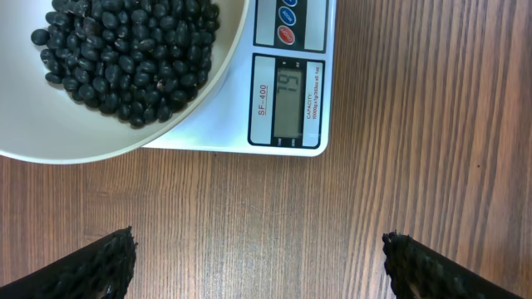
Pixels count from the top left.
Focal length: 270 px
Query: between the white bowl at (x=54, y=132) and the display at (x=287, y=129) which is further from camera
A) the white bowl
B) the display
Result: B
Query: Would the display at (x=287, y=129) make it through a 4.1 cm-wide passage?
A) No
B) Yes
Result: B
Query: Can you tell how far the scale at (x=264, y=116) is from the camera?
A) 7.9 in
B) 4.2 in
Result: A
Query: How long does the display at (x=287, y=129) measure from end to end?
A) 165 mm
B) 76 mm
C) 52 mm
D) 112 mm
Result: C
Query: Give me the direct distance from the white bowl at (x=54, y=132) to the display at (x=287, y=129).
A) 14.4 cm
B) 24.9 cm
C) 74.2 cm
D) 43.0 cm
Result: A
